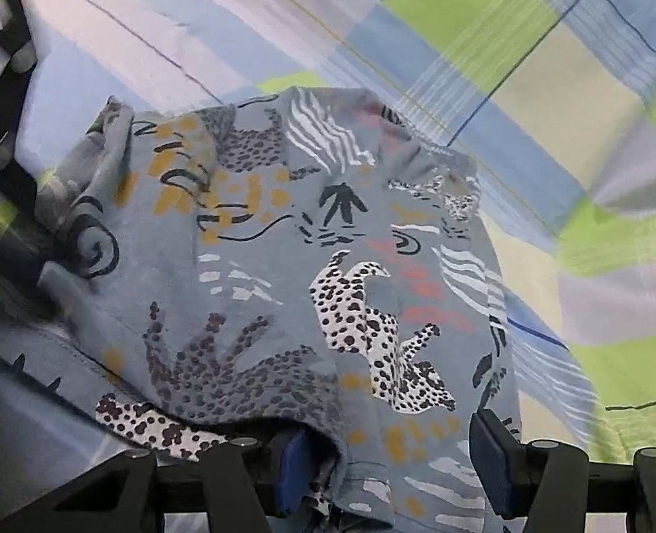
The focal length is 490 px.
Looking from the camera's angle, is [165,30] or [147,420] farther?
[165,30]

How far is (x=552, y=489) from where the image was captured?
0.237 ft

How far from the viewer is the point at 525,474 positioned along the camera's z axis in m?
0.090

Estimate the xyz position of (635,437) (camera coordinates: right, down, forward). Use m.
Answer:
(0.228, 0.126, 0.306)

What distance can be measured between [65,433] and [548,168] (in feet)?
1.905

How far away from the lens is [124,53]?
32.2 centimetres

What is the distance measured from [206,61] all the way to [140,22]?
7.3 cm

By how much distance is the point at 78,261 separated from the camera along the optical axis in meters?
0.175

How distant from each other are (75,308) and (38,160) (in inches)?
3.52

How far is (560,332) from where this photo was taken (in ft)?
1.382

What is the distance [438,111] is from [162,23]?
32.9 cm

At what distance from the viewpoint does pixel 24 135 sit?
0.690ft

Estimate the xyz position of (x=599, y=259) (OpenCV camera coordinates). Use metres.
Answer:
(0.301, -0.012, 0.500)

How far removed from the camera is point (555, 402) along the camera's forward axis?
32.1 centimetres

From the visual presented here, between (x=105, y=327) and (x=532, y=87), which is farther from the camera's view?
(x=532, y=87)

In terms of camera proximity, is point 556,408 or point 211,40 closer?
point 556,408

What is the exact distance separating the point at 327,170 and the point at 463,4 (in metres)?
0.376

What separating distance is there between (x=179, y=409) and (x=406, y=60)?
505mm

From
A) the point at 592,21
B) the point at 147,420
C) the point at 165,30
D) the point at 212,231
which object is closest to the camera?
the point at 147,420

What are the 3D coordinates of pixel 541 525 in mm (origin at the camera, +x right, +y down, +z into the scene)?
(31, 38, 61)

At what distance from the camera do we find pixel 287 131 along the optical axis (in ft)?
0.984

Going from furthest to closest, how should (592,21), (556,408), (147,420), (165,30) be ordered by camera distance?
(592,21), (165,30), (556,408), (147,420)

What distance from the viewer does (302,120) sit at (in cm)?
31.8
